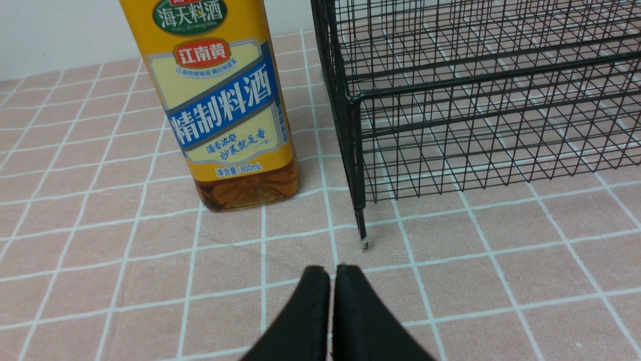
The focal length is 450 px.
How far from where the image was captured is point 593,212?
34.5 cm

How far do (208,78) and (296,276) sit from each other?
15.3 cm

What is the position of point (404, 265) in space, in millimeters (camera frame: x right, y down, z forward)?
(59, 57, 324)

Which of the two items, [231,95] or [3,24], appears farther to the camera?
[3,24]

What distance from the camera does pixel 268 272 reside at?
34.1 cm

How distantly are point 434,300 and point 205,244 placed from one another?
0.600 feet

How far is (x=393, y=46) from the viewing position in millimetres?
551

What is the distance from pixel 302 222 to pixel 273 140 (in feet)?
0.236

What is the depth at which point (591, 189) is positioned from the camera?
0.362 meters

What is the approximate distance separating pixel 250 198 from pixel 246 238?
0.125ft

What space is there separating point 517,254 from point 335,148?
0.191 m

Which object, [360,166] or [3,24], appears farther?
[3,24]

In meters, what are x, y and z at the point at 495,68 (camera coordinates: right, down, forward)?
(0.185, -0.126, 0.486)

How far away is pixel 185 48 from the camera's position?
0.953 feet

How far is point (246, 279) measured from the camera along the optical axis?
0.338m

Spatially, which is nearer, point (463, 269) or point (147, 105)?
point (463, 269)

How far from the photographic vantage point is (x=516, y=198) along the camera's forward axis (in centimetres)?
36.1

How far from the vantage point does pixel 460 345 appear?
0.916 feet

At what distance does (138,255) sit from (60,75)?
36.9cm

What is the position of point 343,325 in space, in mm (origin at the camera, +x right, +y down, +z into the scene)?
(4, 28, 92)

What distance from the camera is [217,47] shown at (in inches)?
11.57
